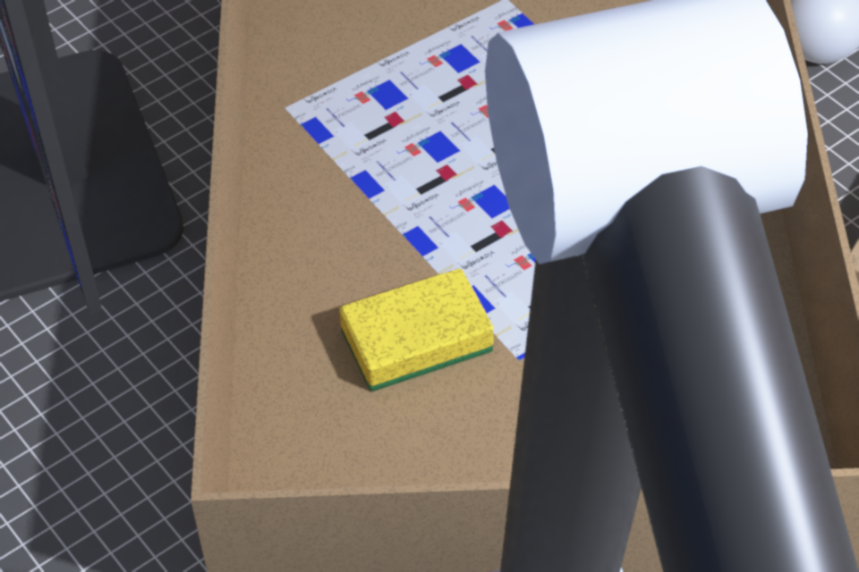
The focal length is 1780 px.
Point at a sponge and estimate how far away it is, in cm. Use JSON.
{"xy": [416, 329], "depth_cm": 118.4}
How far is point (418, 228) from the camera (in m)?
1.276
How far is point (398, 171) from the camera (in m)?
1.312
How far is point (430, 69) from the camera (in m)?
1.379
